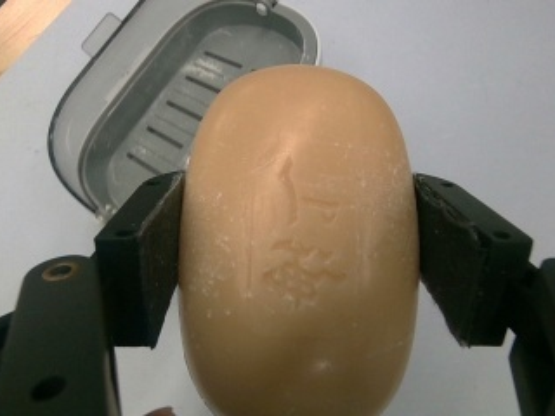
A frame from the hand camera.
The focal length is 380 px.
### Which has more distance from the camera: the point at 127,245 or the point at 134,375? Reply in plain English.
The point at 134,375, it's more distant.

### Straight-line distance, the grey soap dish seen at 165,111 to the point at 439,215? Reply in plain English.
0.145 meters or so.

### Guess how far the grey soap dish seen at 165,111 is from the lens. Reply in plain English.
That's 0.187 meters.

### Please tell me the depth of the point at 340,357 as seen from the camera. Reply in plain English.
It's 0.080 meters away.

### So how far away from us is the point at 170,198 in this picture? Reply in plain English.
About 0.089 meters.

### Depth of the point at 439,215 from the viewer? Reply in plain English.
It's roughly 0.088 meters from the lens.

